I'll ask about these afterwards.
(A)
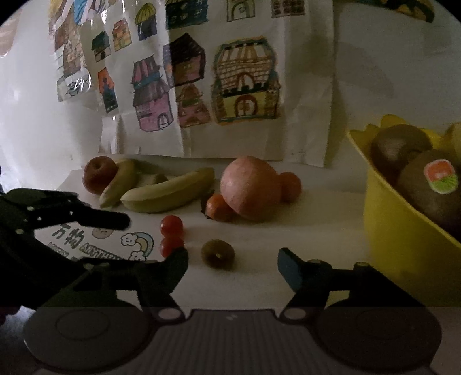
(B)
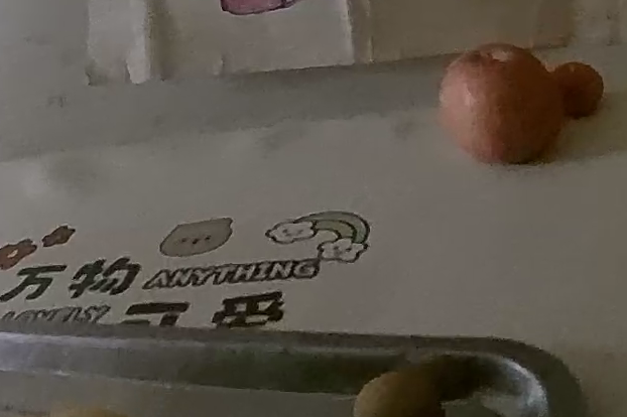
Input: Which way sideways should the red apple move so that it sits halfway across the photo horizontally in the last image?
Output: left
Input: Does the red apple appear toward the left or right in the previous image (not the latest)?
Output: left
